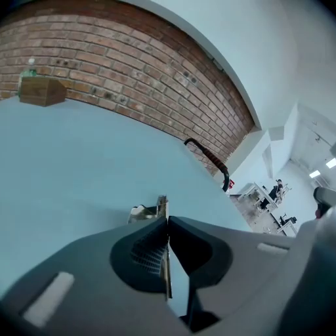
The distance from the surface at (130,205) to the surface at (85,225) is 0.079 meters.
The distance from the surface at (138,164) to the surface at (239,174) is 1.529 meters.
The distance from the surface at (168,100) to the surface at (193,110) is 0.216 meters.
Relative to the camera, the surface at (168,100) sits at a depth of 0.587 meters.
Between the surface at (193,110) and the surface at (138,164), the one that lies farther from the camera is the surface at (193,110).
